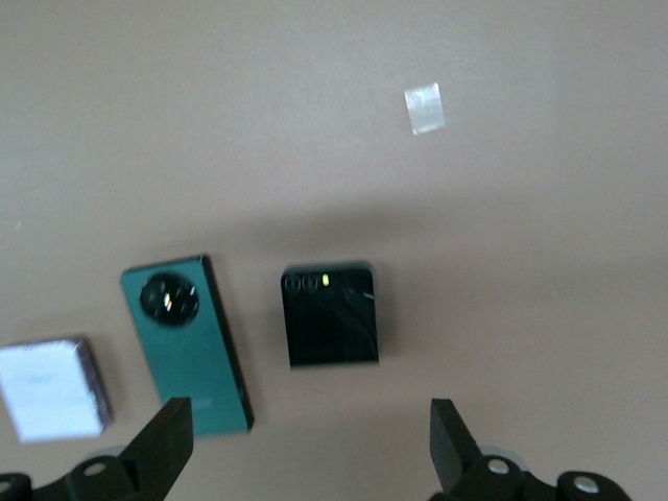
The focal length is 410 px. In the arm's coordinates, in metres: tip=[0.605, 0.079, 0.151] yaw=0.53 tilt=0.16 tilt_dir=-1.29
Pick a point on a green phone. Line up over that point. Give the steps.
Green phone: at (196, 355)
Going straight down, the gripper lands at: (331, 290)
Offset right in the picture ≈ -0.112 m
Offset up in the picture ≈ -0.057 m
Picture right, in the arm's axes = (cos(yaw), sin(yaw)) = (cos(0.53), sin(0.53)) = (0.863, 0.506)
Picture up, in the arm's axes = (-sin(yaw), cos(yaw)) = (-0.506, 0.863)
Move = offset right · picture right + offset up · picture up = -0.112 · (0.863, 0.506) + (-0.057) · (-0.506, 0.863) = (-0.068, -0.106) m
Goal = tip + move = (0.605, 0.079) + (-0.068, -0.106) = (0.537, -0.027) m
Distance to move = √((-0.068)² + (-0.106)²) = 0.126 m
Lined up already (within 0.02 m)? 0.126 ≥ 0.02, so no
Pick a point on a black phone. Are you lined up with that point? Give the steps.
Black phone: at (329, 314)
Going straight down, the gripper lands at: (331, 290)
Offset right in the picture ≈ -0.002 m
Offset up in the picture ≈ -0.020 m
Picture right, in the arm's axes = (cos(yaw), sin(yaw)) = (cos(0.53), sin(0.53)) = (0.863, 0.506)
Picture up, in the arm's axes = (-sin(yaw), cos(yaw)) = (-0.506, 0.863)
Move = offset right · picture right + offset up · picture up = -0.002 · (0.863, 0.506) + (-0.020) · (-0.506, 0.863) = (0.008, -0.018) m
Goal = tip + move = (0.605, 0.079) + (0.008, -0.018) = (0.613, 0.061) m
Distance to move = √(0.008² + (-0.018)²) = 0.01970 m
Lined up (within 0.02 m)? 0.01970 < 0.02, so yes
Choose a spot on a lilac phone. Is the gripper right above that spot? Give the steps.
Lilac phone: at (53, 388)
Going straight down, the gripper lands at: (331, 290)
Offset right in the picture ≈ -0.236 m
Offset up in the picture ≈ -0.086 m
Picture right, in the arm's axes = (cos(yaw), sin(yaw)) = (cos(0.53), sin(0.53)) = (0.863, 0.506)
Picture up, in the arm's axes = (-sin(yaw), cos(yaw)) = (-0.506, 0.863)
Move = offset right · picture right + offset up · picture up = -0.236 · (0.863, 0.506) + (-0.086) · (-0.506, 0.863) = (-0.160, -0.194) m
Goal = tip + move = (0.605, 0.079) + (-0.160, -0.194) = (0.445, -0.115) m
Distance to move = √((-0.160)² + (-0.194)²) = 0.251 m
Lined up (within 0.02 m)? 0.251 ≥ 0.02, so no
